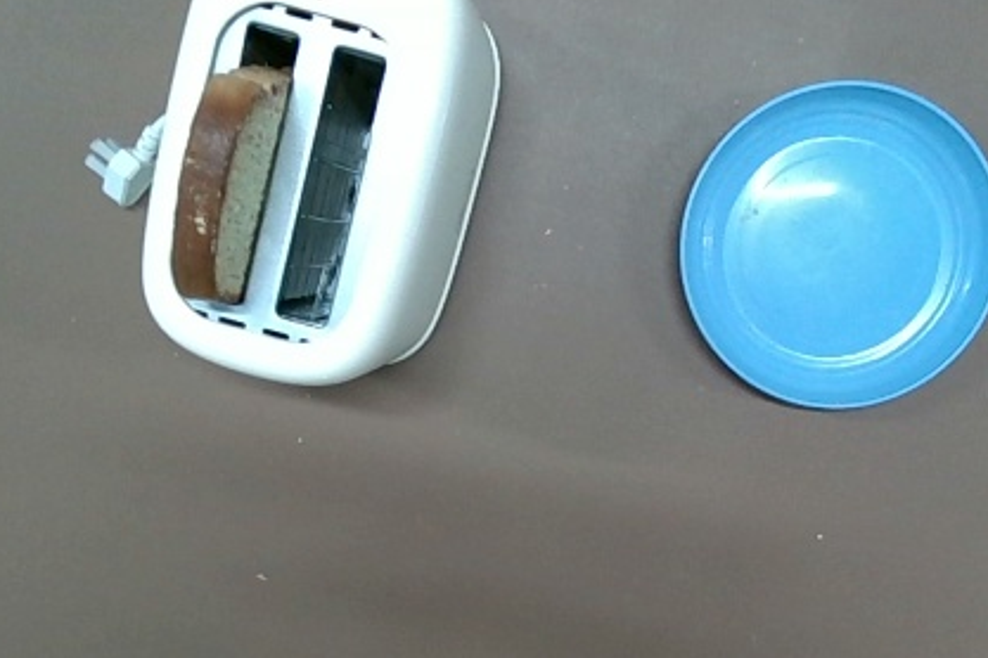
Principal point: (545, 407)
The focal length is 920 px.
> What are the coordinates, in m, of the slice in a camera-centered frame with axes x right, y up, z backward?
(-0.129, 0.115, -0.380)
